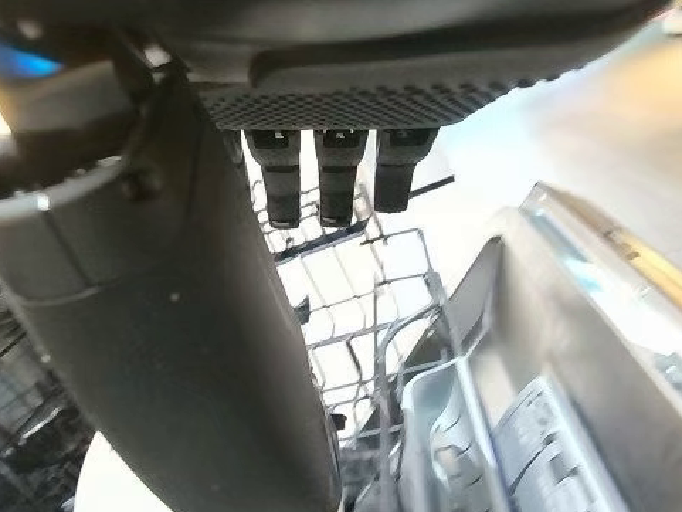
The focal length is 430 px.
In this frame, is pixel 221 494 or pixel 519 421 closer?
pixel 221 494

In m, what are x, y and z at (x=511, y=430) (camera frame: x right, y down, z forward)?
(0.118, 0.122, 0.304)

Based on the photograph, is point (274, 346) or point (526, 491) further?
point (526, 491)

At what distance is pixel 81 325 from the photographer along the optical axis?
0.176 ft

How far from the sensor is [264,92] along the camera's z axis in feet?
0.23

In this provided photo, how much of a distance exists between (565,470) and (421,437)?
8.7 cm

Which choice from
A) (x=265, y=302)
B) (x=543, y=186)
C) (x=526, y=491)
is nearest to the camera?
(x=265, y=302)

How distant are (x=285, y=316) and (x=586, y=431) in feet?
0.92

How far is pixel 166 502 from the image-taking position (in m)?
0.08

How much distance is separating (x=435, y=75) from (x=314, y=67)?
0.02m

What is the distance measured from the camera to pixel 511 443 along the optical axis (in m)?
0.30

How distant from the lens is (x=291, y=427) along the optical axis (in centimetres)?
7.9

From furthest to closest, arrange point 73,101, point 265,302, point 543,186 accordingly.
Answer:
point 543,186 → point 265,302 → point 73,101

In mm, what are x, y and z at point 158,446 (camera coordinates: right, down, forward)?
(-30, 31, 66)

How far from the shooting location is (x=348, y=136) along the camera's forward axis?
0.444 feet

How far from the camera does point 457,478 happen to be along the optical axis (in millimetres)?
269

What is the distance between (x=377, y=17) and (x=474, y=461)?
280 mm

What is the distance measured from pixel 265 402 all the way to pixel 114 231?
0.128 ft

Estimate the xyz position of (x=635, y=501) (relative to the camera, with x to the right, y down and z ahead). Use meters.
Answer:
(0.156, 0.131, 0.234)

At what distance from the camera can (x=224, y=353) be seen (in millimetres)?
63

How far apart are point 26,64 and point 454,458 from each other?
0.995 feet

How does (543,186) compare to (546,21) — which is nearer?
(546,21)

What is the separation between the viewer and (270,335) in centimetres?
7.0
